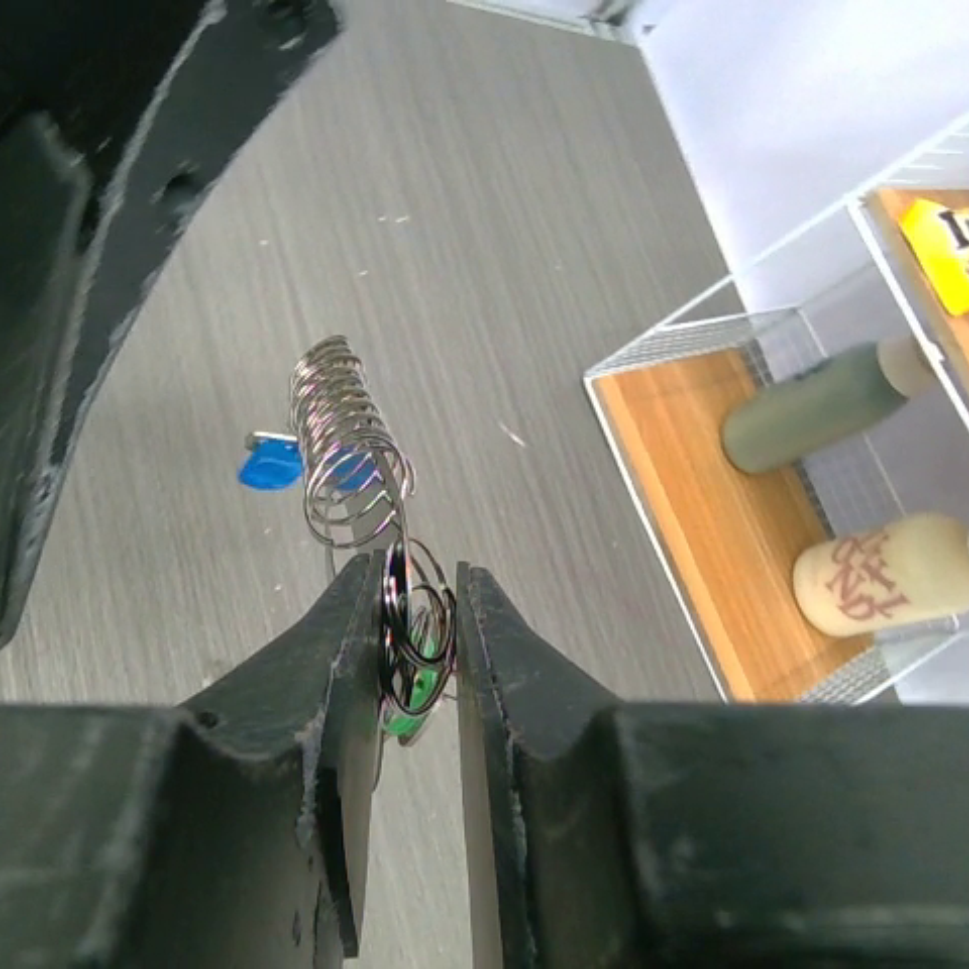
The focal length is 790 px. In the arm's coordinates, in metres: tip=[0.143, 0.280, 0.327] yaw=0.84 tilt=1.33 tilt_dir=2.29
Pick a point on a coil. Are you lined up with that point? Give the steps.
Coil: at (360, 479)
Where the gripper would land, going straight down: (154, 742)
Gap right in the image ≈ -0.011 m (measured parallel to the ground, though from here the point appears right of the landing spot)
Gap up in the image ≈ 0.020 m
Image right, in the arm's axes = (cos(yaw), sin(yaw)) = (cos(0.84), sin(0.84)) = (0.667, 0.745)
Image up, in the arm's axes = (-sin(yaw), cos(yaw)) = (-0.745, 0.667)
Move = gap right × image right + gap up × image up = -0.011 × (0.667, 0.745) + 0.020 × (-0.745, 0.667) = (-0.022, 0.005) m
Target = tip + move = (0.143, 0.280) + (-0.022, 0.005) = (0.121, 0.285) m
Distance to move = √((-0.022)² + 0.005²) = 0.023 m
Lined up (within 0.02 m)? 0.023 ≥ 0.02, so no
